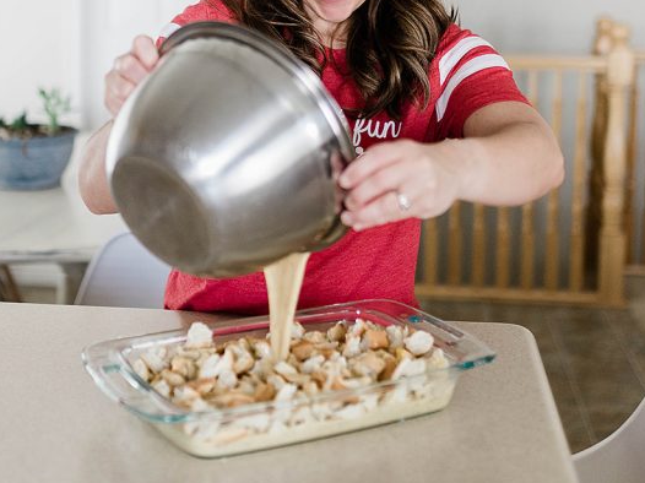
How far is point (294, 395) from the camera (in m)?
0.972
